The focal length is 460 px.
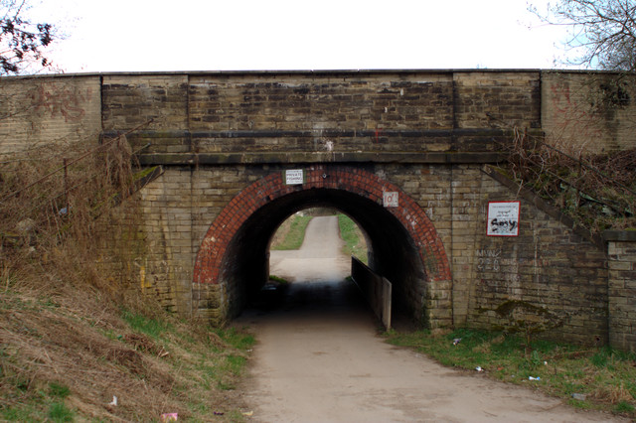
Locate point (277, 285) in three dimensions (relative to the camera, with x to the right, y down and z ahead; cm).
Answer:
(-152, 281, 1761)

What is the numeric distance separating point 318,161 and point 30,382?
6039mm

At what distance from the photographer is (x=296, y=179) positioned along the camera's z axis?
29.9 ft

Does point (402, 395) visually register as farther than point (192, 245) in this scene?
No

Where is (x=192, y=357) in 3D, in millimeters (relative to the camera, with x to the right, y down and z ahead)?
(-1906, 2223, 7047)

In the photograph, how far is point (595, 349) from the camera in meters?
7.62

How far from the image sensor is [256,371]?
24.4 ft

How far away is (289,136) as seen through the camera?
915cm

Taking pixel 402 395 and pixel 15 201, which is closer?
pixel 402 395

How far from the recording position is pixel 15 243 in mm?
7688

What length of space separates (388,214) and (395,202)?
838 mm

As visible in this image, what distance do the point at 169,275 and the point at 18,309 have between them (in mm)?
3430

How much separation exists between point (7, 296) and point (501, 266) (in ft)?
26.1

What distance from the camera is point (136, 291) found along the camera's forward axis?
851cm

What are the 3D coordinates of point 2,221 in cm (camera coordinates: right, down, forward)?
(-541, 18, 797)

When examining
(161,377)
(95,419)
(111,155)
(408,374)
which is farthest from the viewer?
(111,155)

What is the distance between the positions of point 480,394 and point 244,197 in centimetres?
534

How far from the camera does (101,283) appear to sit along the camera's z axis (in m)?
7.98

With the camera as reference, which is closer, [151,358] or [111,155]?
[151,358]

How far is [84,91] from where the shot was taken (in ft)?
30.2

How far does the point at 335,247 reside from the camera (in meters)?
33.8

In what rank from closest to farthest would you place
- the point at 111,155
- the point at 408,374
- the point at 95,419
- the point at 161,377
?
the point at 95,419 < the point at 161,377 < the point at 408,374 < the point at 111,155

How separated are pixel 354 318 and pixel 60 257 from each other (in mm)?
6901
